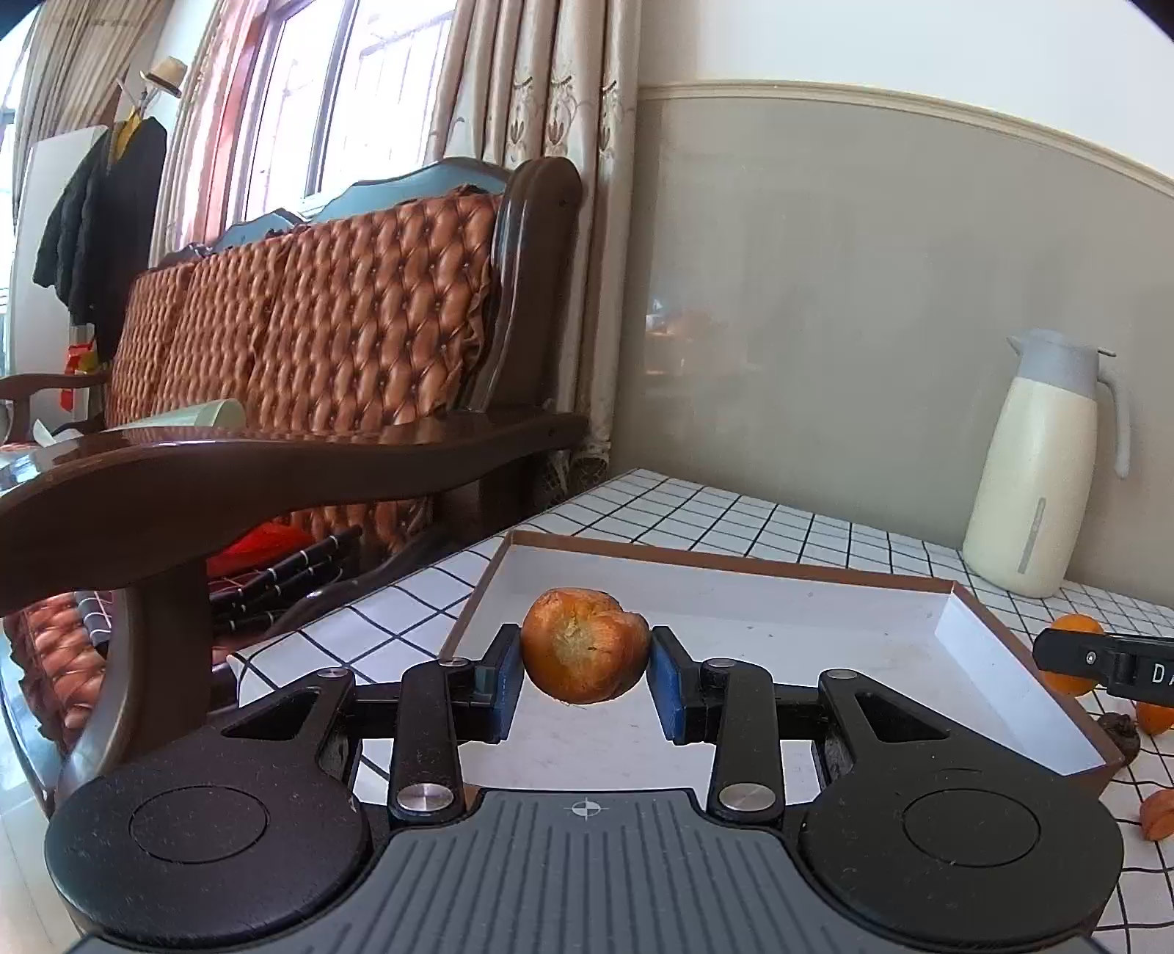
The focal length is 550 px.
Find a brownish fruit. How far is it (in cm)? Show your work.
Pixel: (585, 650)
Edges: (585, 589), (585, 703)
Apparent size = 703 - 589 = 114 px
Real size ≈ 2.9 cm
Distance = focal length × real size / apparent size = 550 × 2.9 / 114 = 14.0 cm
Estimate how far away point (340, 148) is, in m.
1.06
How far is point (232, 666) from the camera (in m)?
0.25
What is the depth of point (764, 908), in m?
0.04
